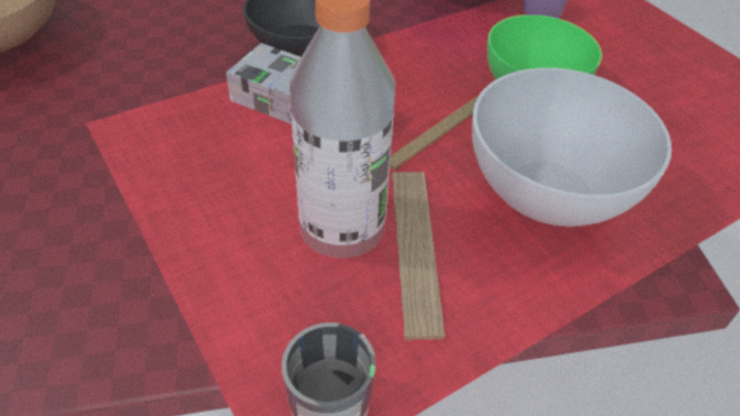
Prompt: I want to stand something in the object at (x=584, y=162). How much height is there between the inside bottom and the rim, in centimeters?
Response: 6.8

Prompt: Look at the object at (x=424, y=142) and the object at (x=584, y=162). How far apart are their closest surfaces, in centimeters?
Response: 5.5

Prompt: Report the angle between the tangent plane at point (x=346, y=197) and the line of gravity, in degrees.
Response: 0

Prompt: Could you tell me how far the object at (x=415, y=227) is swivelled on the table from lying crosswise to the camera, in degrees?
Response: 88

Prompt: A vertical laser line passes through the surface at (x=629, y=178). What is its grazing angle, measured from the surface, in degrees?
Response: 34

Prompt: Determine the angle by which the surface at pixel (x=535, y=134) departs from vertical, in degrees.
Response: 41

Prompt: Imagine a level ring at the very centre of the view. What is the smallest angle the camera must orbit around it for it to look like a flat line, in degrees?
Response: 47

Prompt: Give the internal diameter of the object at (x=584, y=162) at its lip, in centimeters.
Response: 14.1

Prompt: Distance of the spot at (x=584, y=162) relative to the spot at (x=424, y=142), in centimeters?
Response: 13.7

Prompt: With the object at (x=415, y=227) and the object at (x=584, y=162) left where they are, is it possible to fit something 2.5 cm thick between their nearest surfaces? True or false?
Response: true

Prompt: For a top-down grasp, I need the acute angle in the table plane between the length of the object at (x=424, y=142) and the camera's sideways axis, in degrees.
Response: 46

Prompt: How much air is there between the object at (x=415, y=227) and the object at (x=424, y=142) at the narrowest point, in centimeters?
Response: 0.7

